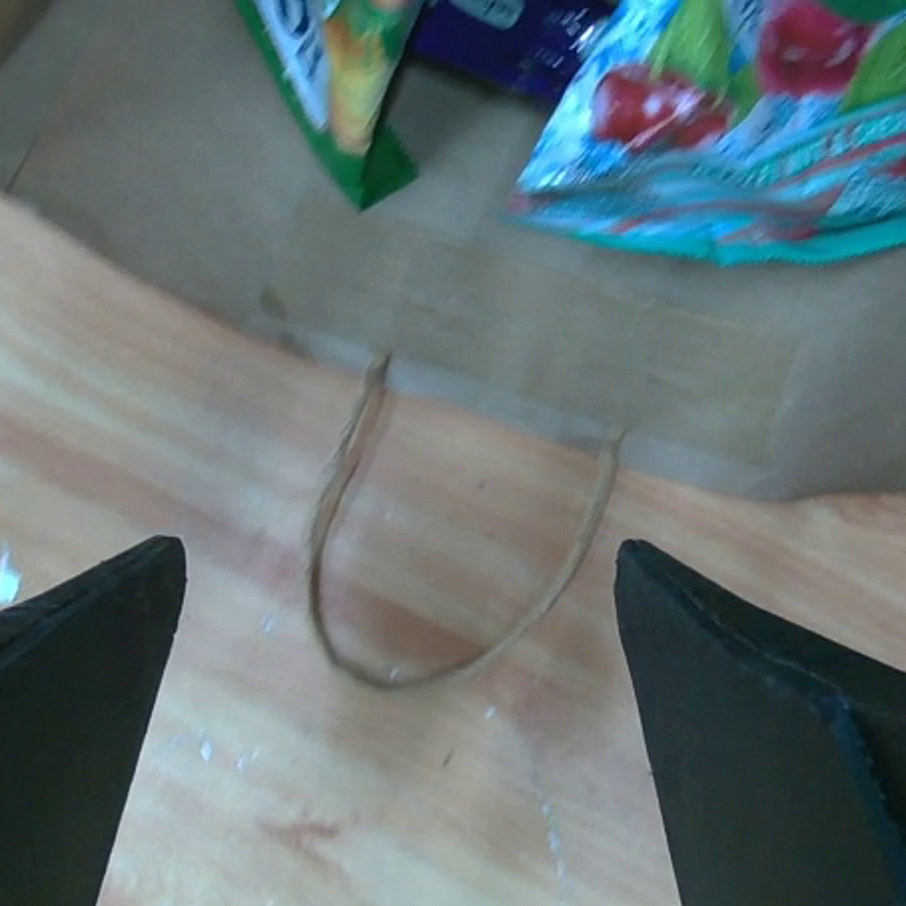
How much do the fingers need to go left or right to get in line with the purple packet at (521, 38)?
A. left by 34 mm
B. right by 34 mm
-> B. right by 34 mm
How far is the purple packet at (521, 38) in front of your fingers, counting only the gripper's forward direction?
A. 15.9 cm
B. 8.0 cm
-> A. 15.9 cm
